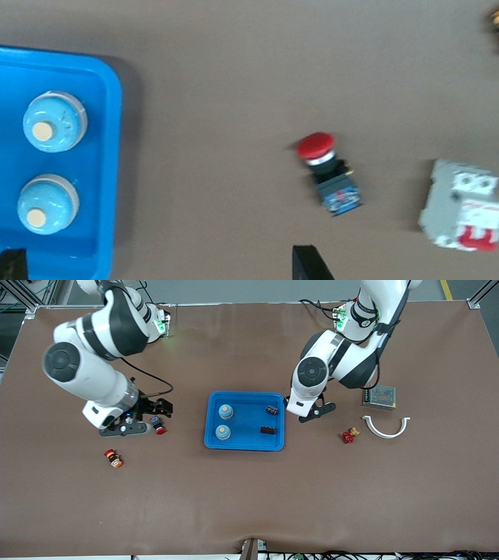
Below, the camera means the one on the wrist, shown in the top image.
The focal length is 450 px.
check: width of the bells located at (48, 202) < 6.1 inches? Write 1 for yes and 0 for no.
1
how far is it the bells located at (48, 202) to the white circuit breaker located at (463, 206)
A rough figure will do. Reply in plain English.
Taking depth into account, the bells located at (48, 202) and the white circuit breaker located at (463, 206) are 16 inches apart.
How far away from the viewer does the white circuit breaker located at (463, 206) sit? A rough figure will do. Reply in plain English.
Measured from the camera, the white circuit breaker located at (463, 206) is 16 inches away.
